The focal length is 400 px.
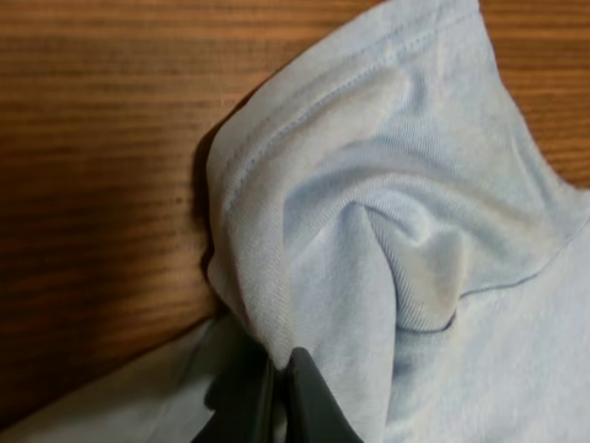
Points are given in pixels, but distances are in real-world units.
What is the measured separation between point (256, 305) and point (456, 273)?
7.4 centimetres

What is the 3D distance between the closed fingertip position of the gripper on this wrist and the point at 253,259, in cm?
2.7

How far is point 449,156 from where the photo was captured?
0.453 ft

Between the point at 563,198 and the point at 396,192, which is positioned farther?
the point at 563,198

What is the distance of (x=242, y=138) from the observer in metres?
0.110

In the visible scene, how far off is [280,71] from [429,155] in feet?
0.186

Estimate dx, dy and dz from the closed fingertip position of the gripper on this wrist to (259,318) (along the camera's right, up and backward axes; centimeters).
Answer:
(-0.5, 0.8, -1.2)

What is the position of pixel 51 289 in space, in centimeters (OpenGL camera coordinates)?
(-6.2, -1.7, -9.9)

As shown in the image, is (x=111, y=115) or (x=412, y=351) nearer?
(x=111, y=115)

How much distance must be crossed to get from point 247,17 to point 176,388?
10.6 cm

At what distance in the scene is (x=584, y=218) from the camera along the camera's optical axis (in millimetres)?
165

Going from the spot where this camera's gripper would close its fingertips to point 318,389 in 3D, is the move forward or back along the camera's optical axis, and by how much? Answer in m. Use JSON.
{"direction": "back", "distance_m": 0.025}

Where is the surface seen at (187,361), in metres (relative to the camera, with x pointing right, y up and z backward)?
(-0.030, -0.039, -0.110)

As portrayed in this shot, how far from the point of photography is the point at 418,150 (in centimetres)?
13.4

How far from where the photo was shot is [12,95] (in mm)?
95

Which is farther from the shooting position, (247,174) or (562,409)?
(562,409)

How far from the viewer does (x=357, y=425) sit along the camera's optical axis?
130 millimetres

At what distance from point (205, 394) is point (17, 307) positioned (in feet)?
0.176

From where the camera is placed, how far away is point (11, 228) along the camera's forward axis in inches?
3.76

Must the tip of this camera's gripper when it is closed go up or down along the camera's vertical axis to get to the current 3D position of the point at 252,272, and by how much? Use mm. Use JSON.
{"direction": "up", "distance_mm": 20}

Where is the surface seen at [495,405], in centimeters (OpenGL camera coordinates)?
(7.6, -7.0, -15.2)

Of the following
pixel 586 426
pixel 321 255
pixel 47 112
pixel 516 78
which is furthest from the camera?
pixel 586 426

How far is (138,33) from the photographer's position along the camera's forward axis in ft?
0.341

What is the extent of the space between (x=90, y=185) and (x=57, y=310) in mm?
33

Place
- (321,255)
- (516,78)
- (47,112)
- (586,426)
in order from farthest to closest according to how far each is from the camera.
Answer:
1. (586,426)
2. (516,78)
3. (321,255)
4. (47,112)

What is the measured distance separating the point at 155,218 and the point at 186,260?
0.56 inches

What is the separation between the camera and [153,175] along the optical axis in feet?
0.350
